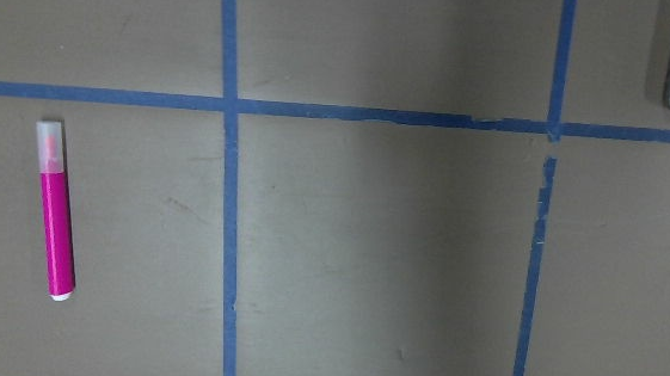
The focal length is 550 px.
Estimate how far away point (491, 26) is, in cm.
39.9
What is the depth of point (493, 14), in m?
0.40
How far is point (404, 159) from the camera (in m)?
0.42
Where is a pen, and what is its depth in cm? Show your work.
Pixel: (48, 130)
Edge pixels: (48, 120), (62, 300)
Apparent size = sqrt((62 - 48)^2 + (300 - 120)^2) = 181 px
Real size: about 13.4 cm
Depth = focal length * real size / apparent size = 550 * 13.4 / 181 = 40.7 cm
